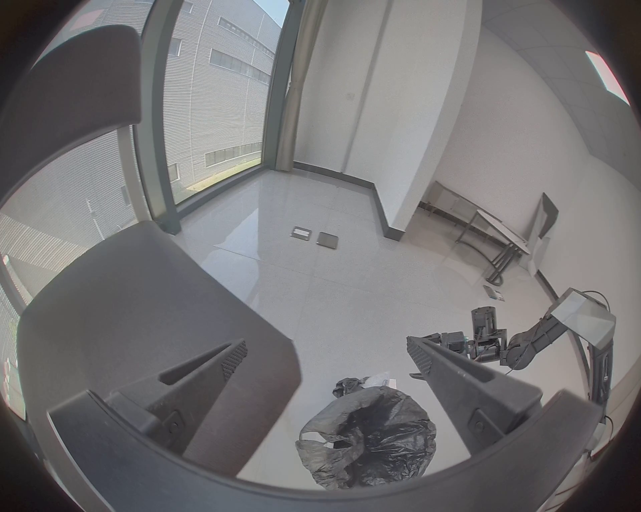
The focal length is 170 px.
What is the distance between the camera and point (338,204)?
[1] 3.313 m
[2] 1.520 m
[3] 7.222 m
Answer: 2
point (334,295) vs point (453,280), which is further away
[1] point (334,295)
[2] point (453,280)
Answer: 2
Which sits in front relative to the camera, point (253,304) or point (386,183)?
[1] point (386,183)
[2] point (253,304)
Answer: 2
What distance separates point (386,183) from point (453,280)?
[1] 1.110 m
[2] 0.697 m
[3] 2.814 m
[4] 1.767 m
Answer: 1
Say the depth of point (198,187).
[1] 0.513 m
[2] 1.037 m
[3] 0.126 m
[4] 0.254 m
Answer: 2
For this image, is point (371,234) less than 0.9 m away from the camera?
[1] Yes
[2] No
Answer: 2
